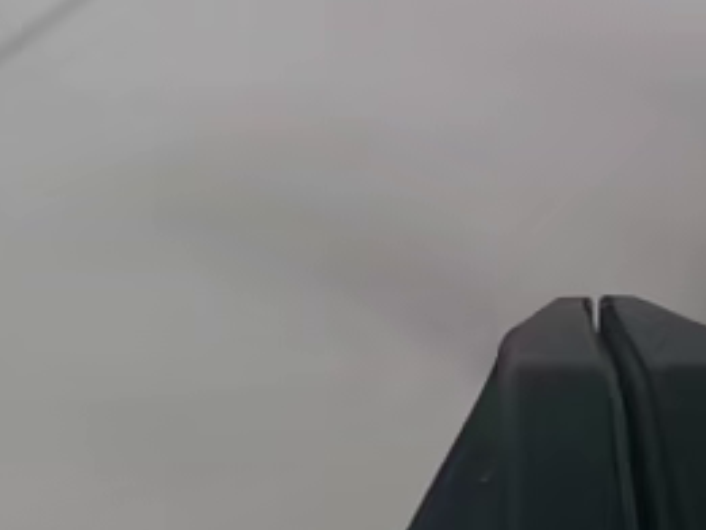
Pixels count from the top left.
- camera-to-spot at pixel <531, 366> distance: 7.5 cm.
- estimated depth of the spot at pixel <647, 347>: 7.6 cm.
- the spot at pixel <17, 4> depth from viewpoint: 26.6 cm.
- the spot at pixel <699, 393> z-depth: 7.0 cm.
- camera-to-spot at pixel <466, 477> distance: 7.0 cm.
